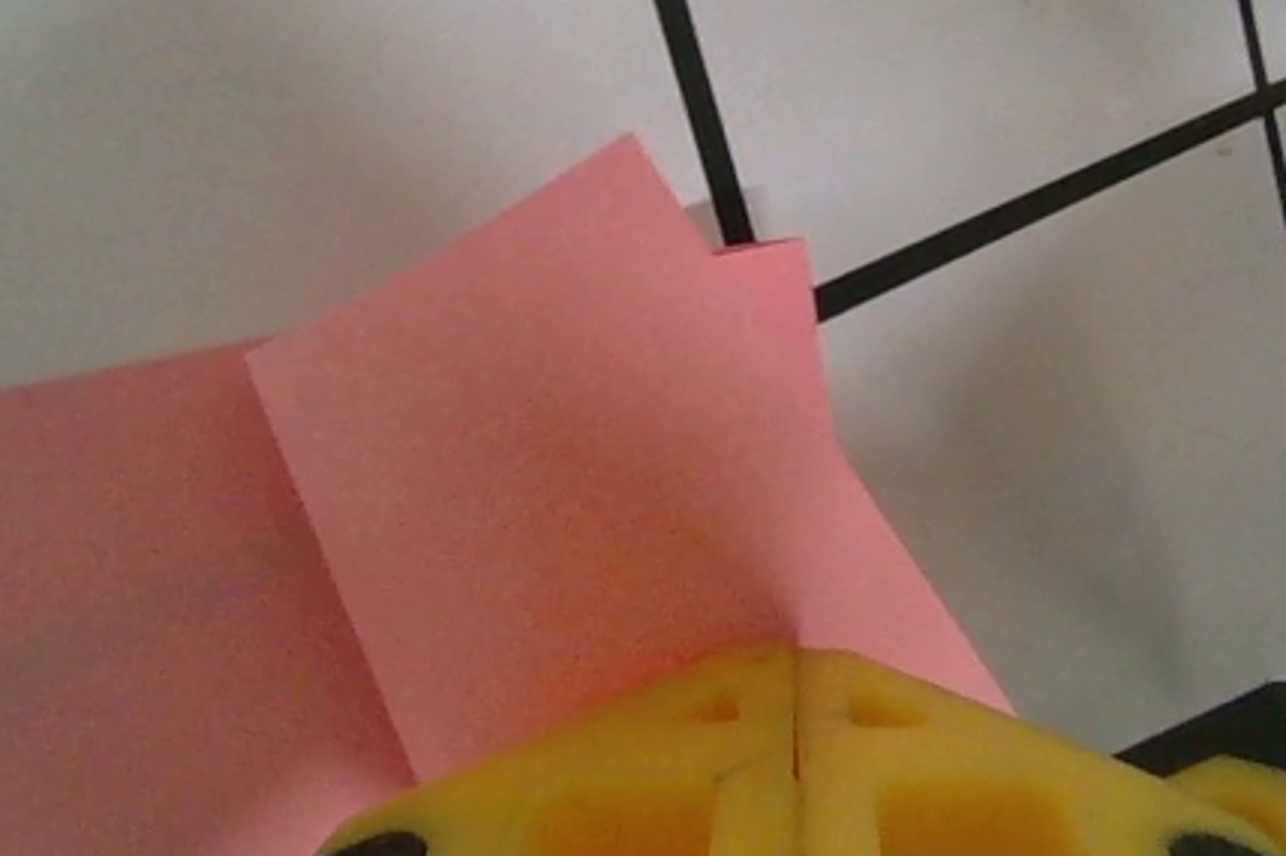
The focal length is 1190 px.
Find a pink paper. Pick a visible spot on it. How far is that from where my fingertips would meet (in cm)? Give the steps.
Where the fingertips would meet: at (784, 710), depth ≈ 9.4 cm
Pink paper: at (575, 479), depth ≈ 8.8 cm
Forward = object depth - fingertip depth = 8.8 - 9.4 = -0.6 cm
Right of the fingertips ≈ -1.6 cm
Down from the fingertips ≈ -1.9 cm
Straight-line distance = sqrt(forward^2 + right^2 + down^2) = sqrt((-0.6)^2 + (-1.6)^2 + (-1.9)^2) = 2.6 cm
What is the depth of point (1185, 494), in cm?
16.8
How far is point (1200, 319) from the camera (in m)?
0.170
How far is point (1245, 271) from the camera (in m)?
0.177
